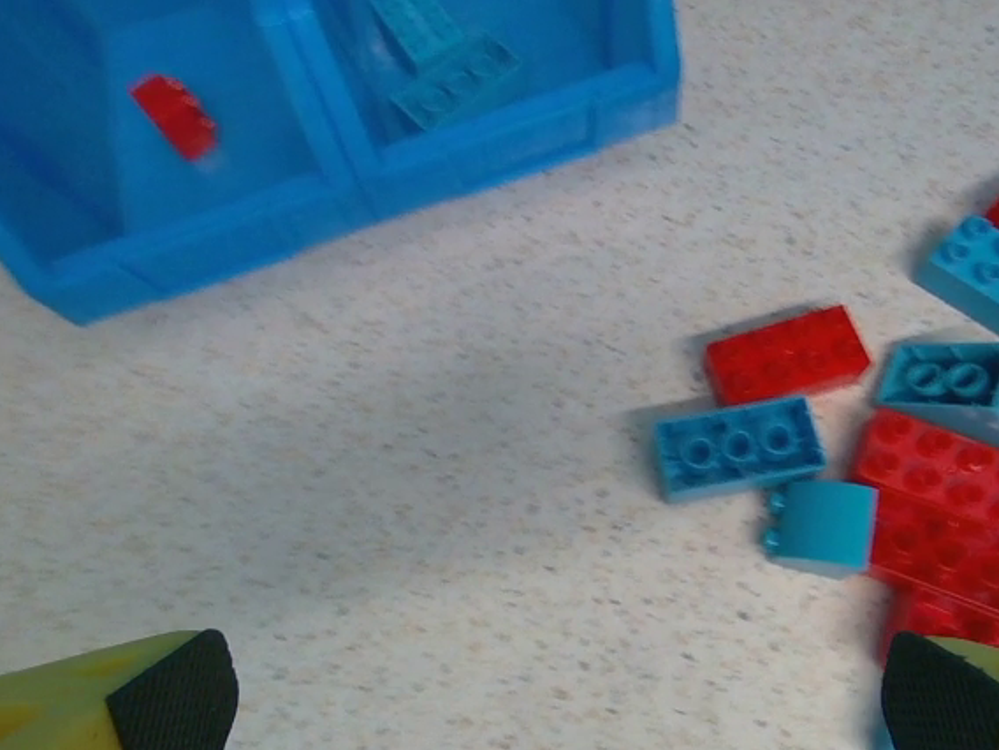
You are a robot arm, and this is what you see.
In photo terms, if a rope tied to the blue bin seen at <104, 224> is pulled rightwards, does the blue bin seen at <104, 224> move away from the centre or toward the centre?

toward the centre

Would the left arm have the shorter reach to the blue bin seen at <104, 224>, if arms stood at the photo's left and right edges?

yes

